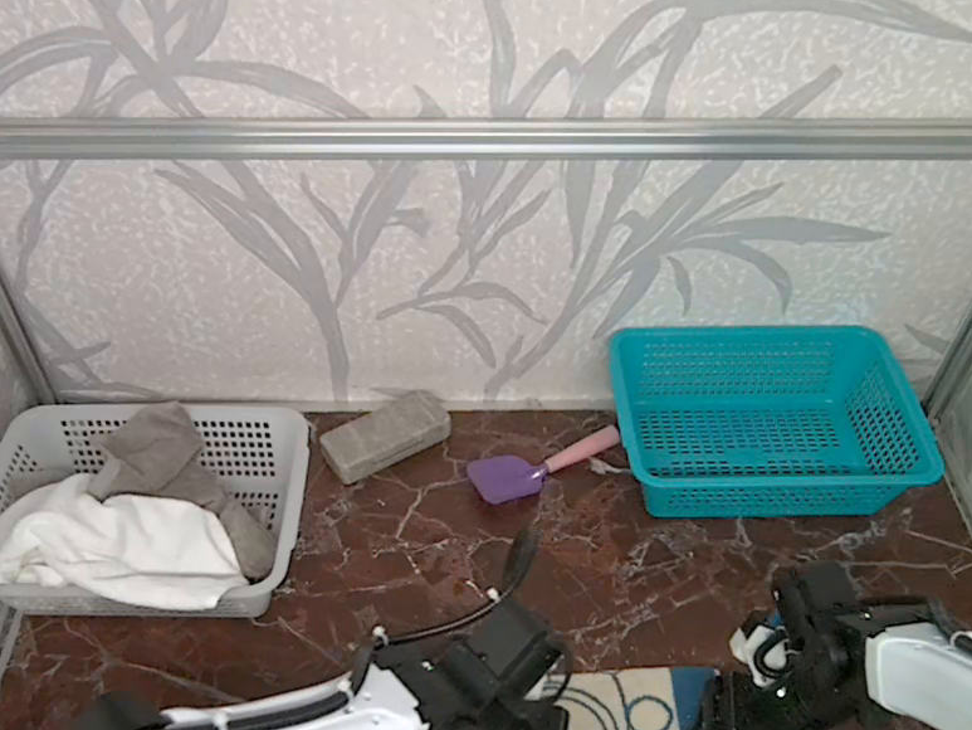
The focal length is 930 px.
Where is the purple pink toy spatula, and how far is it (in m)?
(498, 478), 1.180 m
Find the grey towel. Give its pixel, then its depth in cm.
(155, 448), 106.6 cm
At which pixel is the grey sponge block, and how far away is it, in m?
(413, 422), 1.191 m
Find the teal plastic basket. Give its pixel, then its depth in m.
(716, 419), 1.234 m
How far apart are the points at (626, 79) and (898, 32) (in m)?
0.265
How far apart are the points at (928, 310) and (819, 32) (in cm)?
42.4
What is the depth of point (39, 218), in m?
1.061
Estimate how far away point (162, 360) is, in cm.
123.4
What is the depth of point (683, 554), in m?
1.104
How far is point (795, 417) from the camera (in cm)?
123.4
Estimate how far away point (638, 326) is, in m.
1.204
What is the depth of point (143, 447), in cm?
107.2
